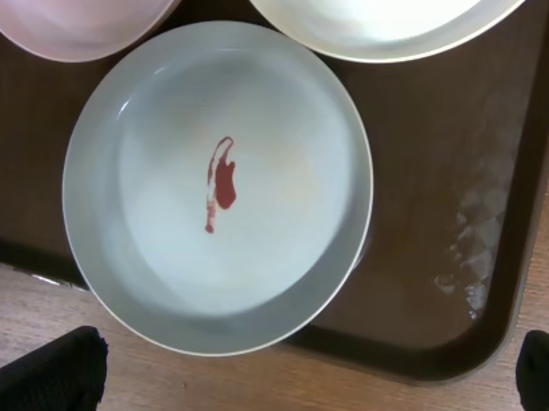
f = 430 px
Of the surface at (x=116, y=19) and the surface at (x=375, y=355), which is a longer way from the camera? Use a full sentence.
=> When the surface at (x=116, y=19) and the surface at (x=375, y=355) are compared by camera distance, the farther is the surface at (x=116, y=19).
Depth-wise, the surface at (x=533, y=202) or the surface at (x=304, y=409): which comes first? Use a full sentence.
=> Weighing the surface at (x=533, y=202) against the surface at (x=304, y=409) for camera distance, the nearer is the surface at (x=533, y=202).
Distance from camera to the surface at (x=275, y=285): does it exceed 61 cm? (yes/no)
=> No
